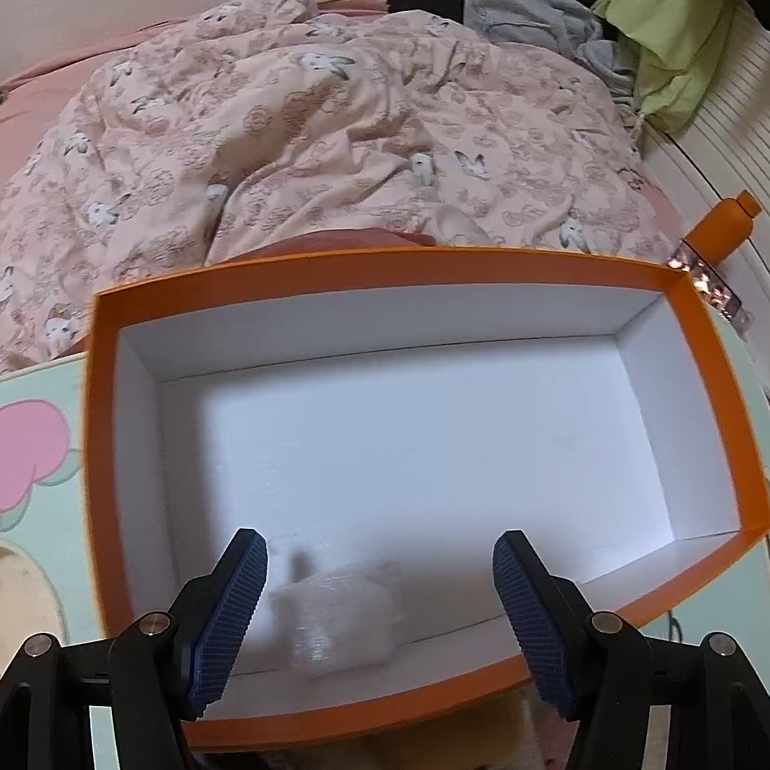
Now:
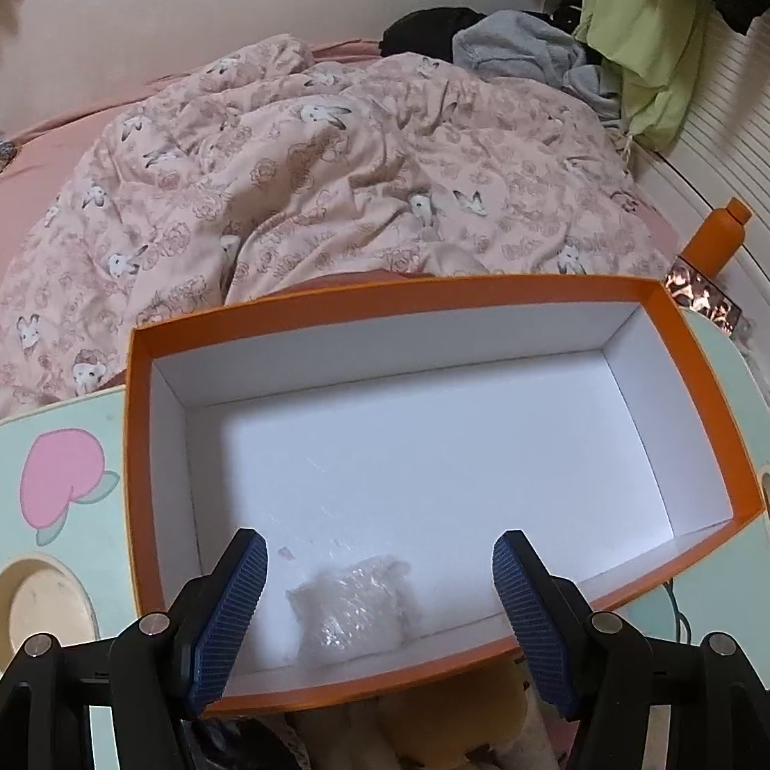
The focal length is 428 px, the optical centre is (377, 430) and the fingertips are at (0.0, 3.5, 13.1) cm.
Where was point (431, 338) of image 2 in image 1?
[438, 311]
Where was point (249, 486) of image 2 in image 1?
[228, 469]
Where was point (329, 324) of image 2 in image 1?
[324, 290]
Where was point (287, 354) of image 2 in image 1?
[273, 322]
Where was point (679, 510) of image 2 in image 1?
[682, 514]
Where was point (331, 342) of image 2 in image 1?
[324, 310]
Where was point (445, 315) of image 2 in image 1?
[449, 289]
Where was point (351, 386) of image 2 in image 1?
[341, 360]
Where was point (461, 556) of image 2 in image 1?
[456, 555]
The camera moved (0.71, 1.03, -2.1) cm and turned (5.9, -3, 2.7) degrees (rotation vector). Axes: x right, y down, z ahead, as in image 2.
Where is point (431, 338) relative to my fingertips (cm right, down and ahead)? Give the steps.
Match in image 1: (438, 311)
Lens distortion: small
Corrected for the turn = (438, 311) rotated by (-5.9, 3, -2.7) degrees = (455, 353)
Shift in x = 455 - 431 = 24 px
Pixels from centre = 455 - 377 = 78 px
Depth = (focal length * move right - pixels from centre * move ahead) / shift = (428 * 0.71 - 78 * (-2.1)) / 24 = (303.88 - (-163.8)) / 24 = 467.68 / 24 = 19.5 cm
Right of the camera: about 2.6 cm
Down from the camera: about -4.3 cm
From the fingertips = (right, down, depth) - fingertips = (2.6, -4.3, 19.5) - (0.0, 3.5, 13.1) = (2.6, -7.8, 6.4) cm
Is that point where the fingertips would close? no
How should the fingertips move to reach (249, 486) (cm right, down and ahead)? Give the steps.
Match in image 1: (228, 469)
Lens distortion: small
Corrected for the turn = (228, 469) rotated by (-5.9, 3, -2.7) degrees = (254, 519)
Shift in y = 519 - 486 = 33 px
Pixels from centre = 519 - 430 = 89 px
Depth = (focal length * move down - pixels from centre * move ahead) / shift = (428 * 1.03 - 89 * (-2.1)) / 33 = (440.84 - (-186.9)) / 33 = 627.74 / 33 = 19.0 cm
Right of the camera: about -5.9 cm
Down from the camera: about 2.6 cm
From the fingertips = (right, down, depth) - fingertips = (-5.9, 2.6, 19.0) - (0.0, 3.5, 13.1) = (-5.9, -0.9, 5.9) cm
Is that point where the fingertips would close? no
